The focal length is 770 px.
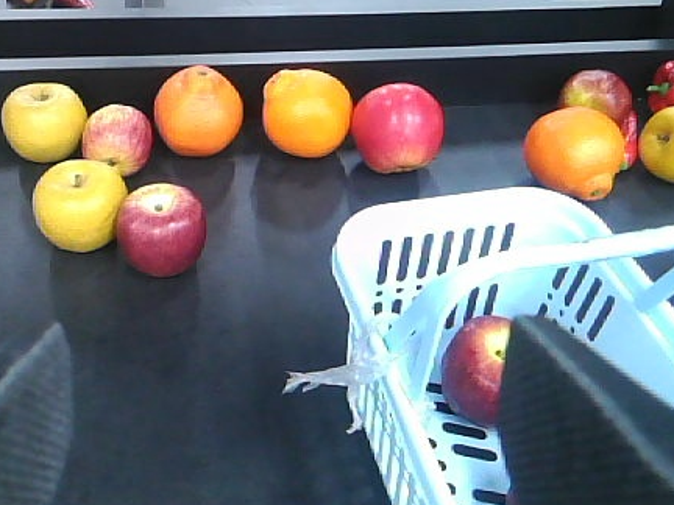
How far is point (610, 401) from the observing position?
0.09 m

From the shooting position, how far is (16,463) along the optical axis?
0.10m

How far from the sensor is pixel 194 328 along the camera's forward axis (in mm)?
639

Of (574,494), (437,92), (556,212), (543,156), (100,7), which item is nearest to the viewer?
(574,494)

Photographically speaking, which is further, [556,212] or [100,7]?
[100,7]

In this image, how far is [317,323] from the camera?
2.152 feet

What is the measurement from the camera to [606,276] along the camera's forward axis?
543mm

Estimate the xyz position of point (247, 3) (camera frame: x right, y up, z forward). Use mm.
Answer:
(-124, 345, 1040)

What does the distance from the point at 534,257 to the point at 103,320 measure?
0.38 metres

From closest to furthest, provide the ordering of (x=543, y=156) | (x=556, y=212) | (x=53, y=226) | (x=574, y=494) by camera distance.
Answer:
(x=574, y=494), (x=556, y=212), (x=53, y=226), (x=543, y=156)

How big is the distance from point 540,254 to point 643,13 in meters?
0.73

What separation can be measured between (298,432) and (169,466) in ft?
0.31

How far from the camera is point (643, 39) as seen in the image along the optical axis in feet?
3.33

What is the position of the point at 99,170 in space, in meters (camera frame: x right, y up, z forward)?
(-0.210, 0.072, 0.667)

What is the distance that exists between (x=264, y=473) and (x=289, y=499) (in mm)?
26

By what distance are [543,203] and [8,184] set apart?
1.645 ft

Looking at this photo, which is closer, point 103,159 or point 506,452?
point 506,452

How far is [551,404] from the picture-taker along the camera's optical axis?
0.10 m

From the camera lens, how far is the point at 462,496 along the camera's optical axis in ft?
1.84

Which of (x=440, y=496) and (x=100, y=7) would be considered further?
(x=100, y=7)

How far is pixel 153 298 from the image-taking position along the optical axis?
2.152 feet

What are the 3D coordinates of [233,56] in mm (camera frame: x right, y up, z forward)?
(-112, 212, 820)

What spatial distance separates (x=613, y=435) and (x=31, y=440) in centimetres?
7.1
